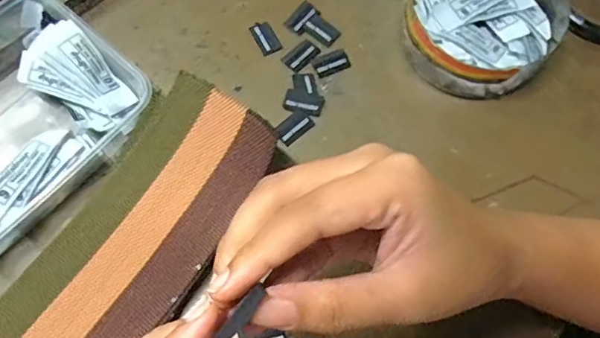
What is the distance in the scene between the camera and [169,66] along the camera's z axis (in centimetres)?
34.5

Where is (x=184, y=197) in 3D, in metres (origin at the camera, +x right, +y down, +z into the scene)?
(-0.064, 0.016, 0.289)

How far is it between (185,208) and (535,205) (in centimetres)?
20.7

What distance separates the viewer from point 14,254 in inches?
11.92

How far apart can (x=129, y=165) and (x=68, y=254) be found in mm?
61

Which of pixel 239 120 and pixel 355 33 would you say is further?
pixel 355 33

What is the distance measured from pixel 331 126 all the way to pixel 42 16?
196 mm

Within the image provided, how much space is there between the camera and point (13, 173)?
0.290m

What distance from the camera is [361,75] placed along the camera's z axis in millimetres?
345

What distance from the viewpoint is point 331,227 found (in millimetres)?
181

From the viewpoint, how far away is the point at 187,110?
0.300m

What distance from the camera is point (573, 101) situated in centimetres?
33.4

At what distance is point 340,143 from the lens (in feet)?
1.067

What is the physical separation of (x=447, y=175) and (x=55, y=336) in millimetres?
236

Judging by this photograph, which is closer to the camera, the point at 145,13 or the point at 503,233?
the point at 503,233

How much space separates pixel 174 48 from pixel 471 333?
0.255m

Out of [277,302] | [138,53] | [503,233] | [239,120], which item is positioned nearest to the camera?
[277,302]

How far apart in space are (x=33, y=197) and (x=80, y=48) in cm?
9.1

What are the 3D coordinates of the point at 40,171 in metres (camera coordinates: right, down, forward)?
(-0.145, 0.001, 0.293)

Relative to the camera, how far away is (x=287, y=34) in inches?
14.03

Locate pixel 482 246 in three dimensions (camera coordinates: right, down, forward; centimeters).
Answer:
(7.2, 3.0, 20.5)

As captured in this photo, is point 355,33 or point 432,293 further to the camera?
point 355,33

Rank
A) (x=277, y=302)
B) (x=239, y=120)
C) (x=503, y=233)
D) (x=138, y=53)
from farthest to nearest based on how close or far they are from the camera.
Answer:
1. (x=138, y=53)
2. (x=239, y=120)
3. (x=503, y=233)
4. (x=277, y=302)
